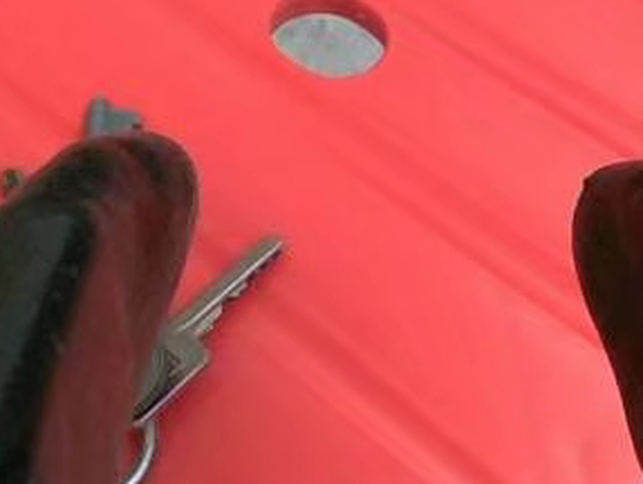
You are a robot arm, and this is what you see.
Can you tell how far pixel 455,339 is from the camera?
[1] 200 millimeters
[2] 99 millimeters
1
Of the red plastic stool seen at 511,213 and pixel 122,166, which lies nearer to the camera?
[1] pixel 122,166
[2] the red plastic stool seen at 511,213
1
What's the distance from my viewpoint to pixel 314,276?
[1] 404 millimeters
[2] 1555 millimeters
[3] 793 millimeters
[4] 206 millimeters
4
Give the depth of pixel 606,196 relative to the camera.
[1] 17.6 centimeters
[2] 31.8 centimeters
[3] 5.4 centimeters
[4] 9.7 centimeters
4
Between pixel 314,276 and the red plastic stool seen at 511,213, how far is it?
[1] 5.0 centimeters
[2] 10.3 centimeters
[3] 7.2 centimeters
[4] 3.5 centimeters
1
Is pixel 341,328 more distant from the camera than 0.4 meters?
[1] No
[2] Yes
1
